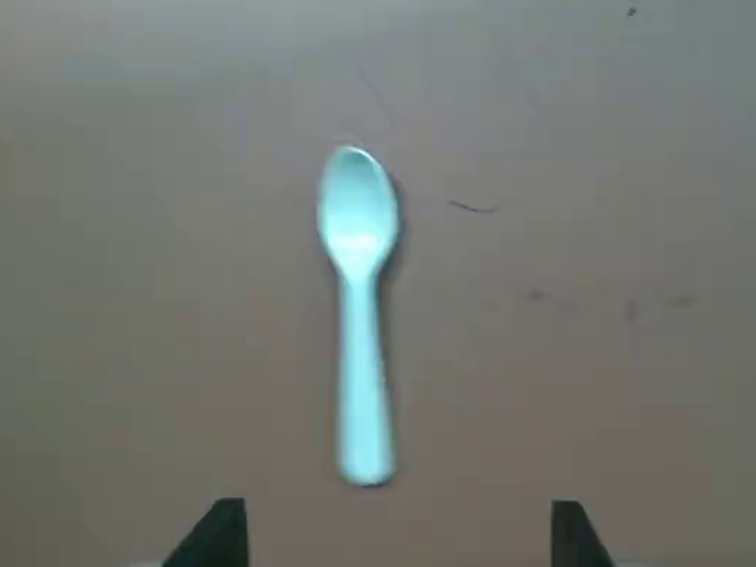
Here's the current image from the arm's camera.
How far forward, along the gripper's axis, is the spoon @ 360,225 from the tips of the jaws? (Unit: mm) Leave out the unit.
104
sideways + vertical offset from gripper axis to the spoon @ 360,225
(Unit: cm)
left: 2.5, up: 8.3
